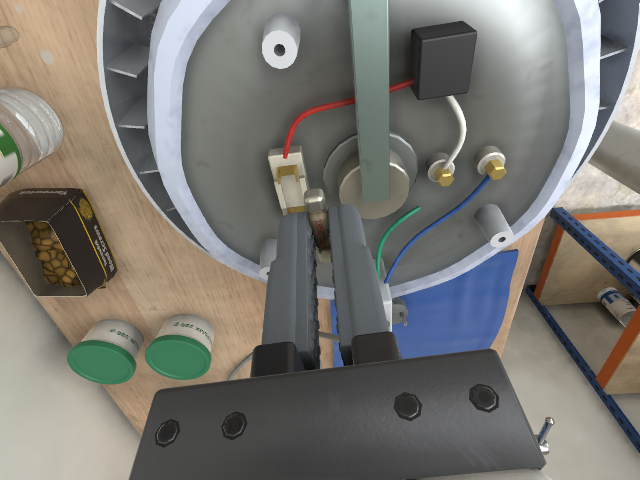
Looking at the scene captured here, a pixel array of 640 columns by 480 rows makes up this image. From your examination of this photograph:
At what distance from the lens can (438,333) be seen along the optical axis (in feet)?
1.59

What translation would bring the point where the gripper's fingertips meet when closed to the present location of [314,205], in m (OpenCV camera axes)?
(-0.002, -0.006, -0.013)

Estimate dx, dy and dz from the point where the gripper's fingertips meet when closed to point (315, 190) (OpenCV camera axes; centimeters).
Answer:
(-0.2, -1.1, -1.1)

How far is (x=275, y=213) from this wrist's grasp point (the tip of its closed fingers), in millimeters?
72

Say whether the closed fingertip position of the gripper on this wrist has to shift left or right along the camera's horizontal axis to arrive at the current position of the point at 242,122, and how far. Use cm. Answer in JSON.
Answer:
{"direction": "left", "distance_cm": 3.5}

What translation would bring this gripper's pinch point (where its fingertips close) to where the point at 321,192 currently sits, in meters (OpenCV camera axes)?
(0.000, -0.011, -0.012)

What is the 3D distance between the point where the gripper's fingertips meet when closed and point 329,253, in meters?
0.01

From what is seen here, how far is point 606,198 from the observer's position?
136.6 centimetres

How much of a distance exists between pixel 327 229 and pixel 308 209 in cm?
1.1

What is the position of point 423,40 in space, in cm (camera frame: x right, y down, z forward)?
(3.6, -7.0, 12.3)

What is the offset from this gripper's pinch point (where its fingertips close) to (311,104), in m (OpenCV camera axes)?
(-0.004, -0.054, 0.025)

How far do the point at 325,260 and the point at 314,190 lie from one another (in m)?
0.03

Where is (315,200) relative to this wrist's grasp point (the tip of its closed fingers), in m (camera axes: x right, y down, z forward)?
(-0.002, -0.008, -0.014)

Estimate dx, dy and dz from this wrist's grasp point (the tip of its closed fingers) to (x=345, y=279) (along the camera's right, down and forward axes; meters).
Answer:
(0.007, 0.016, -0.032)

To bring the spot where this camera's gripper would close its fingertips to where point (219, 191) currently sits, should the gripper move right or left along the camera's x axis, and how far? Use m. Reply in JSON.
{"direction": "left", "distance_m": 0.053}

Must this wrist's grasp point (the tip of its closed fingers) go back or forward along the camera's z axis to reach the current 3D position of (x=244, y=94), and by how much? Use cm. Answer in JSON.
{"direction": "forward", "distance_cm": 2.0}

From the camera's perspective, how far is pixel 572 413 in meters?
1.17

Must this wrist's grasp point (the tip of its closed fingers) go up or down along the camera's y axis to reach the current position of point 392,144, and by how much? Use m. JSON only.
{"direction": "up", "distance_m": 0.040}

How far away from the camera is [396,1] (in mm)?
129
